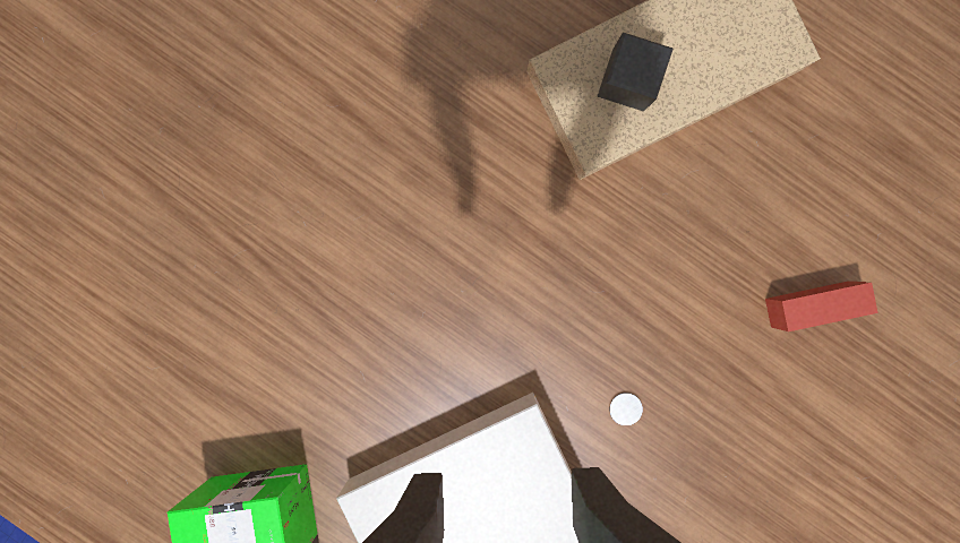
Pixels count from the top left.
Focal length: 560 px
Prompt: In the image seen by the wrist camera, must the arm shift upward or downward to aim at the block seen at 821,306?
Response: Up, as the camera sees it.

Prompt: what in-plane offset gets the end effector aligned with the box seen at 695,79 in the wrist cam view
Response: Shift it 10.7 centimetres to the right and 16.5 centimetres up.

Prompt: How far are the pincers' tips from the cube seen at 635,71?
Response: It's 21.2 centimetres.

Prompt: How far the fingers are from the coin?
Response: The fingertips are 18.7 centimetres from the coin.

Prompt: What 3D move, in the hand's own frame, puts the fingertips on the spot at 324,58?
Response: 9.9 centimetres to the left, 18.6 centimetres up and 17.2 centimetres forward in the hand's frame.

